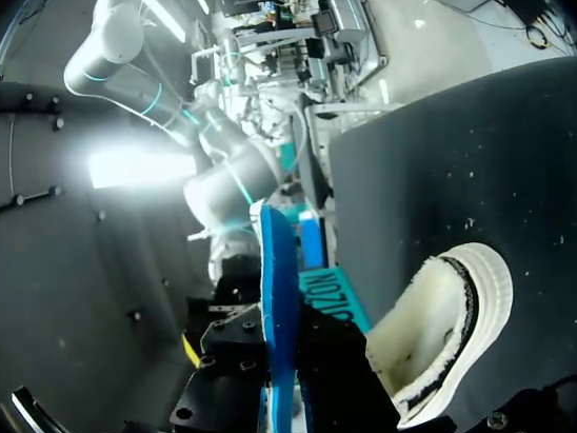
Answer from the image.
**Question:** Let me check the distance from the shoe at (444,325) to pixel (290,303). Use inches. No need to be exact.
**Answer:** 4 inches

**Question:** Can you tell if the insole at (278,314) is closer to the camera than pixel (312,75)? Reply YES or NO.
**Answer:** YES

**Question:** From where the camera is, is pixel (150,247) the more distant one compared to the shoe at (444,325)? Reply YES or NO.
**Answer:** YES

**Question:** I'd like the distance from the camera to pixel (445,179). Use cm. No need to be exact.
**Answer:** 16 centimeters

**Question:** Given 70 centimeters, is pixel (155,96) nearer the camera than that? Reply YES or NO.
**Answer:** YES

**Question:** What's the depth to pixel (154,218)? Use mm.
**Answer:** 3134 millimeters

